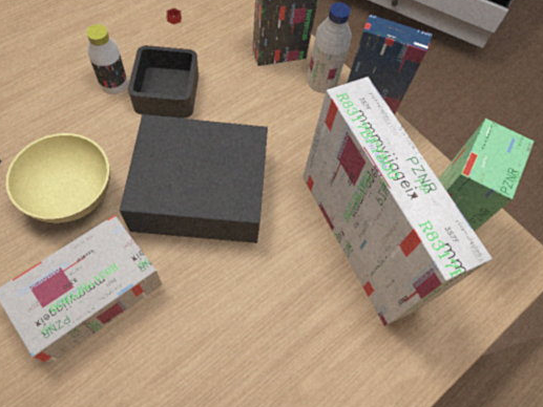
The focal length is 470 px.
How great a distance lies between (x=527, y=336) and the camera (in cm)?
147.4

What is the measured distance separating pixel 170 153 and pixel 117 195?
4.48 inches

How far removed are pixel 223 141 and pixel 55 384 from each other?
1.235 ft

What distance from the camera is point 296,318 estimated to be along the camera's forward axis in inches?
24.65

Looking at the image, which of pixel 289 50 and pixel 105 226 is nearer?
pixel 105 226

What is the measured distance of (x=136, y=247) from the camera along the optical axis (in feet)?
1.933

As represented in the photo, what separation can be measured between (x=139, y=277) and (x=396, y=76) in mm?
455

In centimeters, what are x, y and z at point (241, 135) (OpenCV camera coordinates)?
(-4.3, -9.7, 66.6)

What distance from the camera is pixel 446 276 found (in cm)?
45.0

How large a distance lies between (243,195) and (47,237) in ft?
0.924

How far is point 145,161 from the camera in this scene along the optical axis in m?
0.636

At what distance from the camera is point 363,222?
575 mm

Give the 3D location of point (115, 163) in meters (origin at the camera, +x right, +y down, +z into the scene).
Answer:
(-0.239, -0.062, 0.711)

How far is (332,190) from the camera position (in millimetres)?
632

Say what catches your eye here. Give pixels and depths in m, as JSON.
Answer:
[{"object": "box", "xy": [285, 7], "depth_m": 0.720}]

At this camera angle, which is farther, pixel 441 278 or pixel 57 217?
pixel 57 217

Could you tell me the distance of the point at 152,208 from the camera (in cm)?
60.5

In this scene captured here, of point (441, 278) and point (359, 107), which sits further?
point (359, 107)
